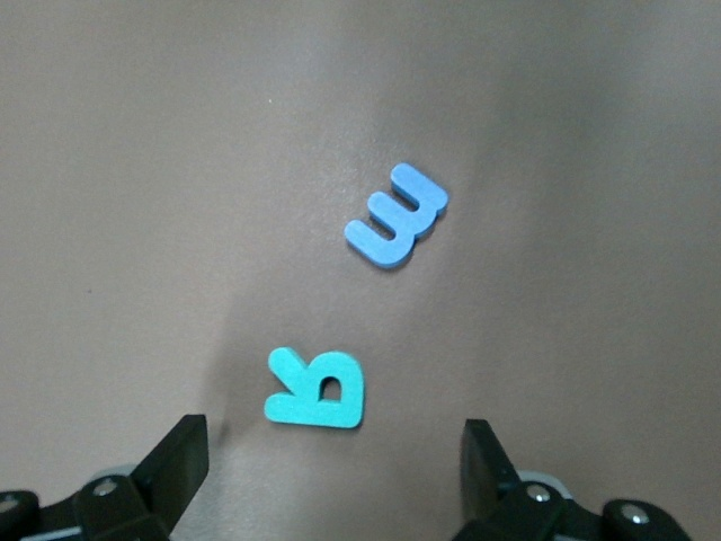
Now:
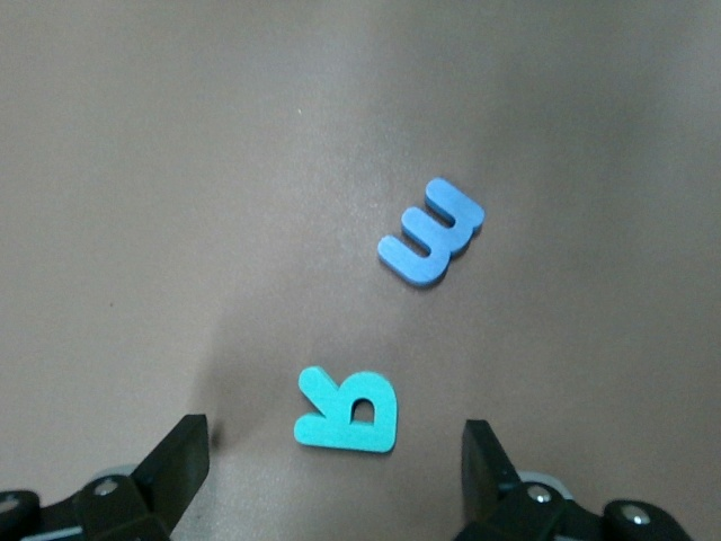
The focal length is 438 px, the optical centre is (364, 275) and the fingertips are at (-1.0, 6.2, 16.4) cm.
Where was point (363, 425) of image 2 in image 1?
[331, 402]
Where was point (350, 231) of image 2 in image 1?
[320, 216]
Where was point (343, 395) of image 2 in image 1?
[311, 373]
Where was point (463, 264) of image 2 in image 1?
[428, 246]
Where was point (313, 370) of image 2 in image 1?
[283, 350]
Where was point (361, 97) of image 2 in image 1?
[329, 86]
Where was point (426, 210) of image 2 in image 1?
[392, 194]
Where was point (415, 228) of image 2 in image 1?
[380, 212]
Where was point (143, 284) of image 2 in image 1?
[121, 271]
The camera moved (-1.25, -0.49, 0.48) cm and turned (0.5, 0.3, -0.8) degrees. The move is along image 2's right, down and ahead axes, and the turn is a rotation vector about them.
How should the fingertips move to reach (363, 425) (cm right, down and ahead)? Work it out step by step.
Same point in image 1: (331, 402)
Lens distortion: small
Corrected for the turn = (331, 402) rotated by (-0.5, -0.3, 0.8) degrees = (327, 406)
Disparity in x = 327 − 363 = -36 px
Pixels from centre = 327 − 364 = -37 px
Depth = (focal length × move right − pixels from centre × move ahead) / disparity = (438 × (-1.25) − (-37) × 0.48) / (-36) = (-547.5 − (-17.76)) / (-36) = -529.74 / (-36) = 14.7 cm
Right of the camera = (x − centre x) × depth / focal length = (363 − 364) × 14.7 / 438 = 0.0 cm
Down from the camera = (y − centre y) × depth / focal length = (425 − 275) × 14.7 / 438 = 5.0 cm
From the fingertips = (right, down, depth) − fingertips = (0.0, 5.0, 14.7) − (-1.0, 6.2, 16.4) = (1.0, -1.2, -1.7) cm
If I closed now, would that point be between the fingertips? maybe
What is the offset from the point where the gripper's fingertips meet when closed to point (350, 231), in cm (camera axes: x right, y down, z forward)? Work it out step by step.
Same point in image 1: (320, 216)
Lens distortion: small
Corrected for the turn = (320, 216) rotated by (-0.5, -0.3, 0.8) degrees = (319, 219)
Disparity in x = 319 − 350 = -31 px
Pixels from centre = 319 − 364 = -45 px
Depth = (focal length × move right − pixels from centre × move ahead) / disparity = (438 × (-1.25) − (-45) × 0.48) / (-31) = (-547.5 − (-21.6)) / (-31) = -525.9 / (-31) = 17.0 cm
Right of the camera = (x − centre x) × depth / focal length = (350 − 364) × 17.0 / 438 = -0.5 cm
Down from the camera = (y − centre y) × depth / focal length = (231 − 275) × 17.0 / 438 = -1.7 cm
From the fingertips = (right, down, depth) − fingertips = (-0.5, -1.7, 17.0) − (-1.0, 6.2, 16.4) = (0.5, -7.9, 0.6) cm
If I closed now, would that point be between the fingertips? no
